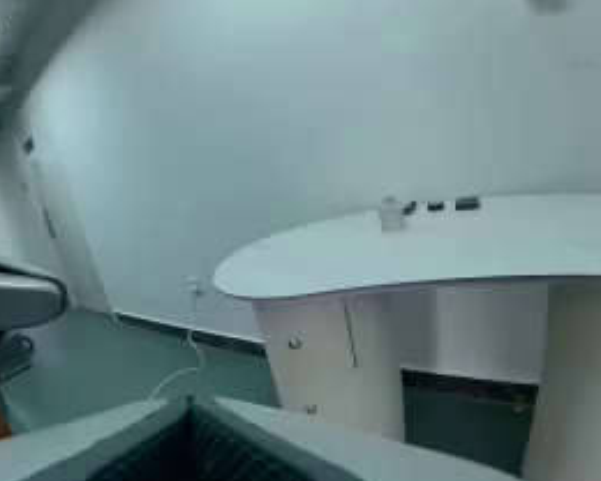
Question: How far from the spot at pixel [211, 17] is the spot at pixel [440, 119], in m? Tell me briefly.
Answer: About 0.97 m apart.

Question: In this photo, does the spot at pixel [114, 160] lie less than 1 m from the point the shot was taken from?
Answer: No

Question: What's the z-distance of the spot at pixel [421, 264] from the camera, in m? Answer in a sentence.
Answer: It's 0.75 m away.

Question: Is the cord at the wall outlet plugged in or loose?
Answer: plugged in

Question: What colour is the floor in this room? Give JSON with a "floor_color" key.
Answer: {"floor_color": "green"}

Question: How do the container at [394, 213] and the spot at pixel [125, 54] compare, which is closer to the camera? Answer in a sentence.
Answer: Pretty sure it's the container at [394, 213].

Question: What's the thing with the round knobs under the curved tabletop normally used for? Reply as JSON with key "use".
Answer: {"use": "storing things in drawers"}

